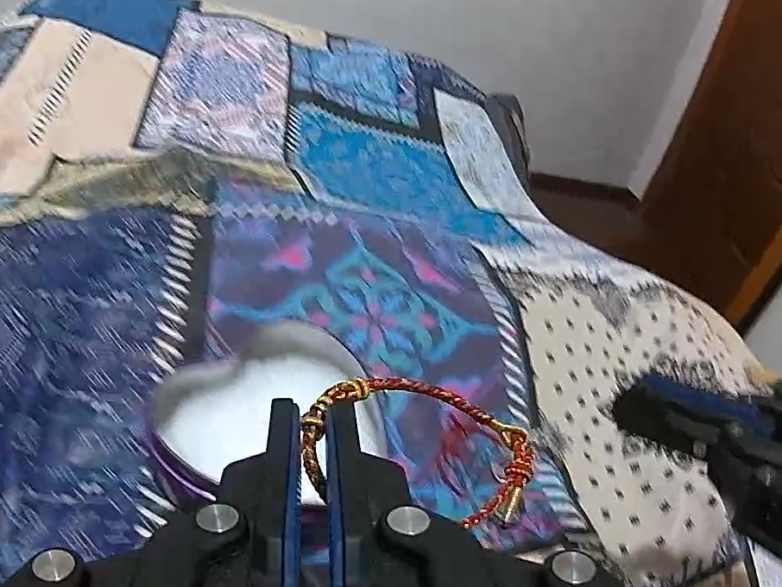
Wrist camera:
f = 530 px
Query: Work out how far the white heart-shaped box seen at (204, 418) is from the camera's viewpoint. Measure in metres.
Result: Around 0.210 meters
